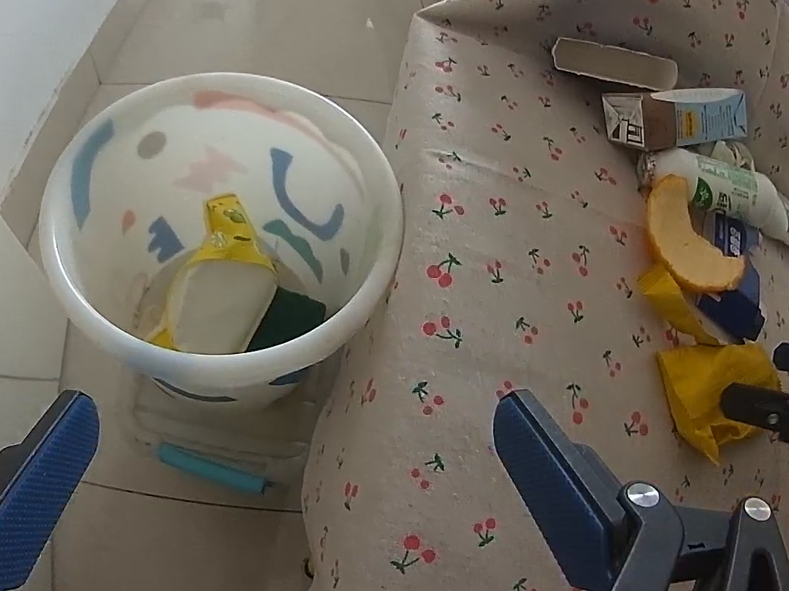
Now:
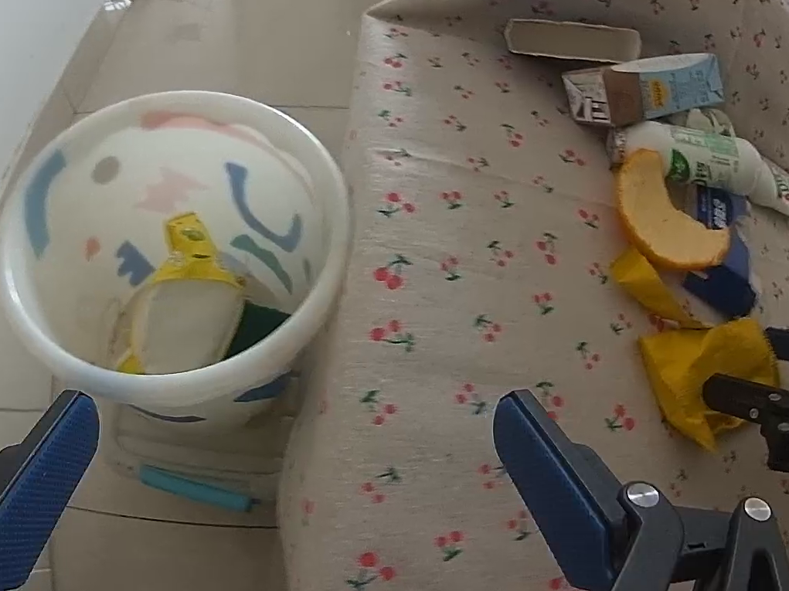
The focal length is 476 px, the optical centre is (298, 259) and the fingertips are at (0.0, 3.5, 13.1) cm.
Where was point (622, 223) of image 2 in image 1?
[649, 242]
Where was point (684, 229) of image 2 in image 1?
[702, 253]
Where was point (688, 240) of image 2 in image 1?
[706, 264]
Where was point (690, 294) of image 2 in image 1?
[703, 315]
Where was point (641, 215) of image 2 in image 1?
[665, 236]
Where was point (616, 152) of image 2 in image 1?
[646, 175]
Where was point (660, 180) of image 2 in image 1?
[684, 205]
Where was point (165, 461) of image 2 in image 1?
[183, 440]
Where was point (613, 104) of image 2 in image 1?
[648, 129]
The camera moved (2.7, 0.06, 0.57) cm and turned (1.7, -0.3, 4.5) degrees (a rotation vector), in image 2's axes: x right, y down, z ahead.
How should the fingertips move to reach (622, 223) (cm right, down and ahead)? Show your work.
In image 1: (649, 242)
Lens distortion: too large to triangulate
Depth by eye ≈ 21.5 cm
Right of the camera ≈ 17.7 cm
Down from the camera ≈ -2.0 cm
From the fingertips = (right, down, depth) - fingertips = (17.7, -2.0, 21.5) - (0.0, 3.5, 13.1) = (17.7, -5.5, 8.4) cm
Would the fingertips close on that exact spot? no
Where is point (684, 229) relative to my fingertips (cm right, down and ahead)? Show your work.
In image 1: (702, 253)
Lens distortion: too large to triangulate
Depth by eye ≈ 20.0 cm
Right of the camera ≈ 21.5 cm
Down from the camera ≈ -1.7 cm
From the fingertips = (right, down, depth) - fingertips = (21.5, -1.7, 20.0) - (0.0, 3.5, 13.1) = (21.5, -5.2, 6.9) cm
Would the fingertips close on that exact spot? no
